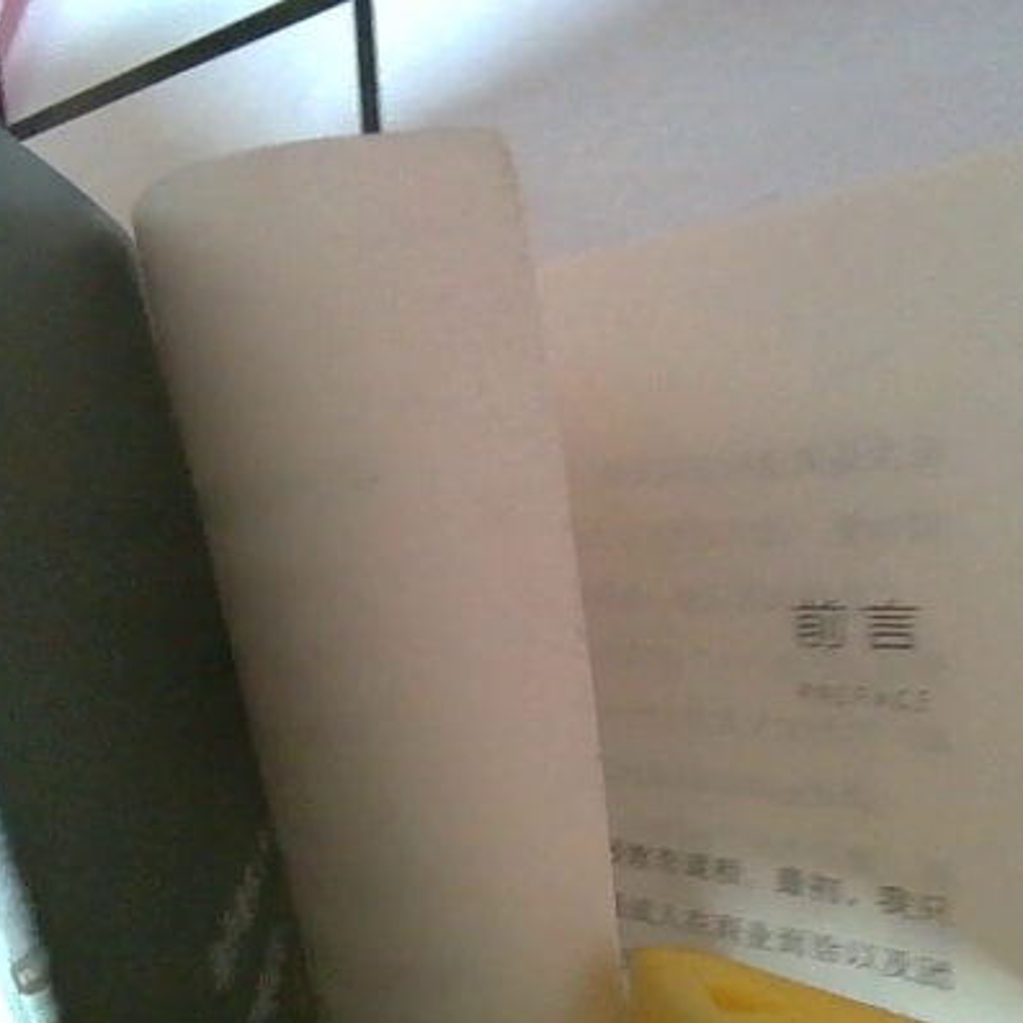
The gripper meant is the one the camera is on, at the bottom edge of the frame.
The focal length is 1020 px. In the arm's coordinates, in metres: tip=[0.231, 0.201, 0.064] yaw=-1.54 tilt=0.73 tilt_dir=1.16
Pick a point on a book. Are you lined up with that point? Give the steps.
Book: at (436, 611)
Spot straight below the gripper: (462, 1005)
Error right in the picture ≈ 0.009 m, ignoring height (the point only appears left of the landing spot because of the viewpoint)
Error up in the picture ≈ 0.039 m
Picture right, in the arm's axes = (cos(yaw), sin(yaw)) = (cos(-1.54), sin(-1.54)) = (0.031, -1.000)
Picture up, in the arm's axes = (-sin(yaw), cos(yaw)) = (1.000, 0.031)
Move = error right × picture right + error up × picture up = 0.009 × (0.031, -1.000) + 0.039 × (1.000, 0.031) = (0.039, -0.008) m
New position = tip + move = (0.231, 0.201) + (0.039, -0.008) = (0.270, 0.193) m
Length of the move = √(0.039² + (-0.008)²) = 0.040 m
Lined up (within 0.02 m)? 0.040 ≥ 0.02, so no
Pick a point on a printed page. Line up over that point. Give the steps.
Printed page: at (867, 418)
Spot straight below the gripper: (462, 1005)
Error right in the picture ≈ 0.017 m
Error up in the picture ≈ 0.053 m
Picture right, in the arm's axes = (cos(yaw), sin(yaw)) = (cos(-1.54), sin(-1.54)) = (0.031, -1.000)
Picture up, in the arm's axes = (-sin(yaw), cos(yaw)) = (1.000, 0.031)
Move = error right × picture right + error up × picture up = 0.017 × (0.031, -1.000) + 0.053 × (1.000, 0.031) = (0.054, -0.015) m
New position = tip + move = (0.231, 0.201) + (0.054, -0.015) = (0.285, 0.186) m
Length of the move = √(0.054² + (-0.015)²) = 0.056 m
Lined up already (within 0.02 m)? 0.056 ≥ 0.02, so no
